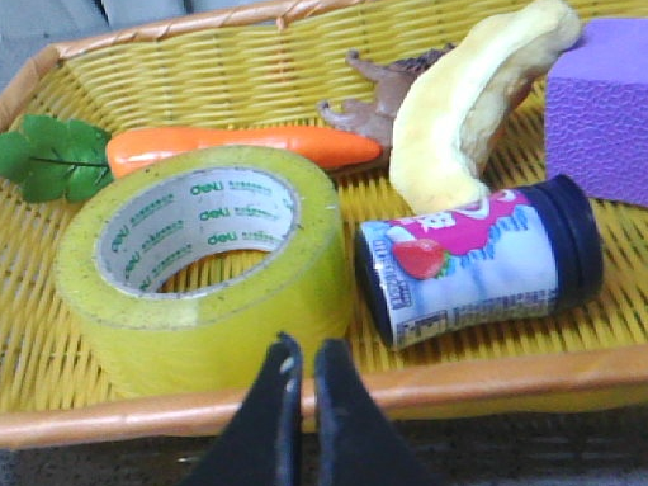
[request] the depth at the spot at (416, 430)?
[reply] 22.8 cm
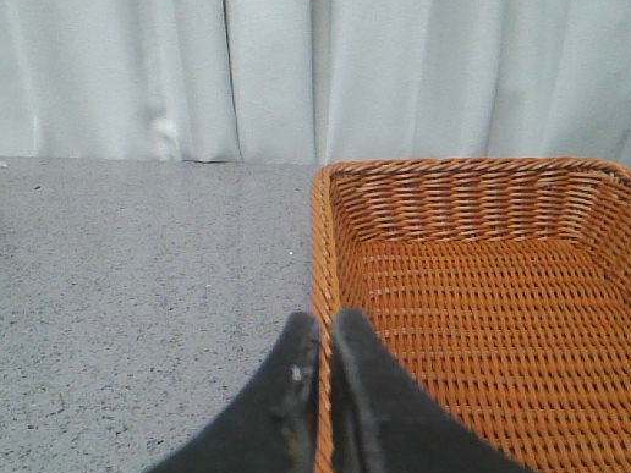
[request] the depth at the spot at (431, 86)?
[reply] 59.5 cm
